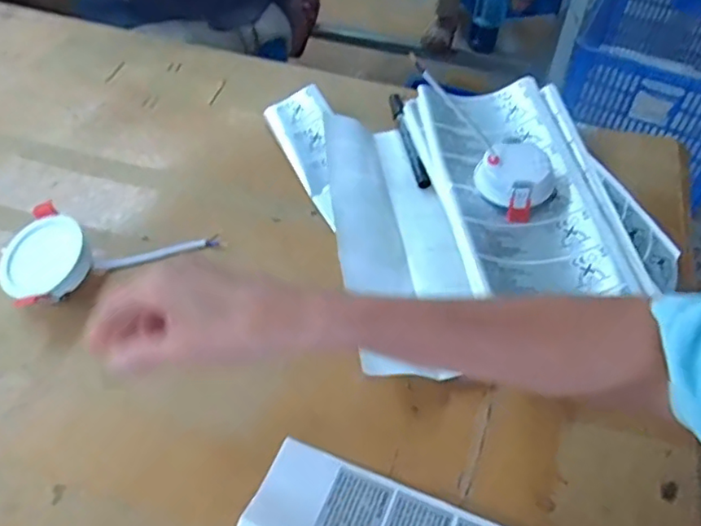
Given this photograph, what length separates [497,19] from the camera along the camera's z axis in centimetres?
221.0

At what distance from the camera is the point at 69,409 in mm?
438

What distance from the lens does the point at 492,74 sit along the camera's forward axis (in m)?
1.931

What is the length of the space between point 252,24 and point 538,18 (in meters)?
1.406

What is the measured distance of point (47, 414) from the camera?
0.437 metres

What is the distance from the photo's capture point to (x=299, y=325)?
12.74 inches

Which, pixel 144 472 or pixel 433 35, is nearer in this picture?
pixel 144 472

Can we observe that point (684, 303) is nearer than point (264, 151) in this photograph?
Yes

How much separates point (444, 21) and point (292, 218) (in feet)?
5.135

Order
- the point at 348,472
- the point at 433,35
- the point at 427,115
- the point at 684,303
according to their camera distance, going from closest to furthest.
the point at 684,303 → the point at 348,472 → the point at 427,115 → the point at 433,35

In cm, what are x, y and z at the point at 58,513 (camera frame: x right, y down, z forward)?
(-18.9, 16.2, 39.3)

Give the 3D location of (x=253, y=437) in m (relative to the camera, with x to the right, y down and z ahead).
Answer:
(-0.068, 0.123, 0.420)

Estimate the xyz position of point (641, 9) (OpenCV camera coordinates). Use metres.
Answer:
(1.038, -0.906, 2.046)

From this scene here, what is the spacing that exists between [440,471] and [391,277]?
0.534ft

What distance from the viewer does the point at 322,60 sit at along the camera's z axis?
216.6 centimetres

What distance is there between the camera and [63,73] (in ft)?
2.266

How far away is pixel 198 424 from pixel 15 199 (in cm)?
30.3

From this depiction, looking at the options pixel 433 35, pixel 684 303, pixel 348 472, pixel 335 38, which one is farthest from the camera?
pixel 335 38

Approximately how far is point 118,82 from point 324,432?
0.481m

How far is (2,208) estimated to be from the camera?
0.558 meters

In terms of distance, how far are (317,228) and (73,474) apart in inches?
10.80

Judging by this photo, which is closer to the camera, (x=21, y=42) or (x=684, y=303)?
(x=684, y=303)

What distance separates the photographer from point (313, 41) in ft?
6.914
